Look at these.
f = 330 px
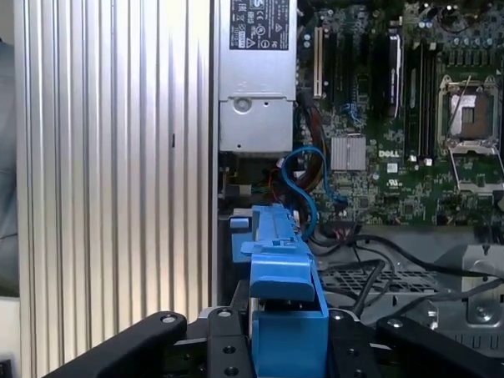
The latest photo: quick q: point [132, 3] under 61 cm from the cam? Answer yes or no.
yes
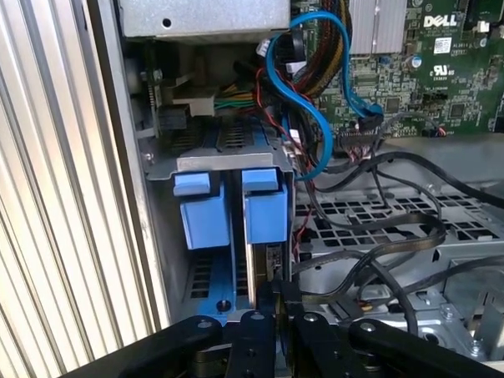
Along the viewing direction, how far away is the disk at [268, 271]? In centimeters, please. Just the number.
18.1
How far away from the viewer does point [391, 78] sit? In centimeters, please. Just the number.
27.2
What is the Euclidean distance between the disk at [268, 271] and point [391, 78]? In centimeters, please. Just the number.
19.5
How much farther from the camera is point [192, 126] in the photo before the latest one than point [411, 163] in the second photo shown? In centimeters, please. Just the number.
13.5
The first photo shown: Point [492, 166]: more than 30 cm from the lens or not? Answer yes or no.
yes
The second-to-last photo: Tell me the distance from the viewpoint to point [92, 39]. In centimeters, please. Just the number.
44.2
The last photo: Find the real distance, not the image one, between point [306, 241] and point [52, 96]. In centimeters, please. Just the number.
25.1
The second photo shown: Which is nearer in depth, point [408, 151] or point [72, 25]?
point [72, 25]
